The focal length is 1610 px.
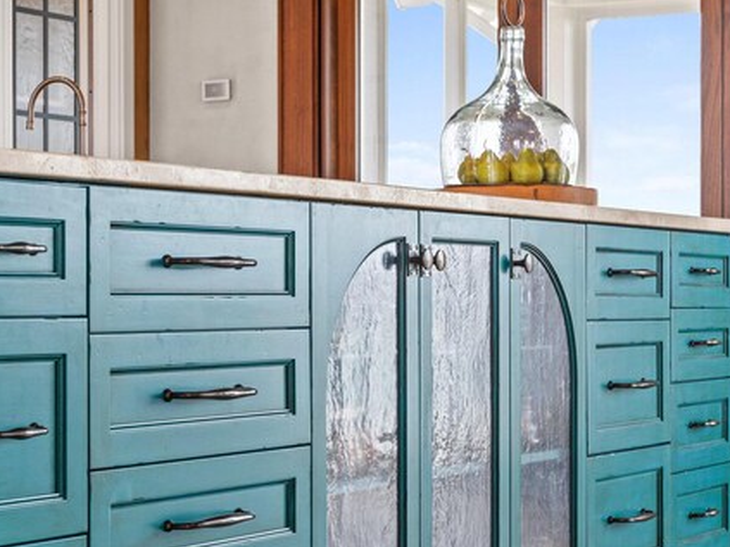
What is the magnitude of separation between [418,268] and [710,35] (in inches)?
110

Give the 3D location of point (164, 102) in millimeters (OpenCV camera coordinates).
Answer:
(-741, -633, 5952)

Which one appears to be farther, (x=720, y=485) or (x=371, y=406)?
(x=720, y=485)

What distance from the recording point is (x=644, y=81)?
5.23 metres

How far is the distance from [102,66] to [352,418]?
12.0 ft

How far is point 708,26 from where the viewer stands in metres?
5.04

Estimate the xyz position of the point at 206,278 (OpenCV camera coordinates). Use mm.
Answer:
(-207, 7, 2093)

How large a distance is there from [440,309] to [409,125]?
3.12 m

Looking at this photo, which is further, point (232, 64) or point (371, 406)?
point (232, 64)

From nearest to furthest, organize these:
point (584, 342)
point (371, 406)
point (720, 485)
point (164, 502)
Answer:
point (164, 502)
point (371, 406)
point (584, 342)
point (720, 485)

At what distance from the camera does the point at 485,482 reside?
271 centimetres

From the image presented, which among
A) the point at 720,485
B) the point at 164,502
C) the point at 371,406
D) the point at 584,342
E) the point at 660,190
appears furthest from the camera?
the point at 660,190

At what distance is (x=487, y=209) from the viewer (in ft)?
8.81

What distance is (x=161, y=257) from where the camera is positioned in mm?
2024

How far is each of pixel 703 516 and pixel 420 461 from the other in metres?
1.15

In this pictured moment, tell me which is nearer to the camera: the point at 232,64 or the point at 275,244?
the point at 275,244

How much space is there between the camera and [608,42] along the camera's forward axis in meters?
5.28

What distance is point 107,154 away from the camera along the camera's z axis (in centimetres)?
583

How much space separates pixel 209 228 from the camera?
2.10m

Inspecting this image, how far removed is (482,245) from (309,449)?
0.59 meters

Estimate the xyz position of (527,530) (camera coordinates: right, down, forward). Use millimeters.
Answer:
(285, 452, 2827)

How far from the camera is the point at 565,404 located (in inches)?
117

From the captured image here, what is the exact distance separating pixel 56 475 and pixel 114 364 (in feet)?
0.53
